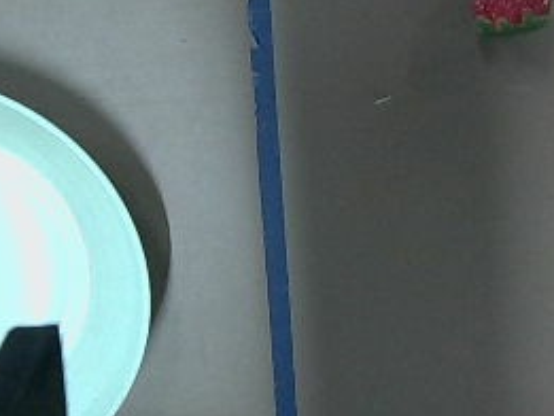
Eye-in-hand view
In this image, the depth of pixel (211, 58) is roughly 0.416 metres.
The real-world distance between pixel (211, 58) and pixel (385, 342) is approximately 0.155 metres.
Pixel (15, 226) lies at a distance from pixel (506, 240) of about 0.217 metres.
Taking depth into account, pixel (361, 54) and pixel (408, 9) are 0.027 metres apart.
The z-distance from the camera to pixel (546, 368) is 0.470 metres.
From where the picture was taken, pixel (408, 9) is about 0.409 metres away.
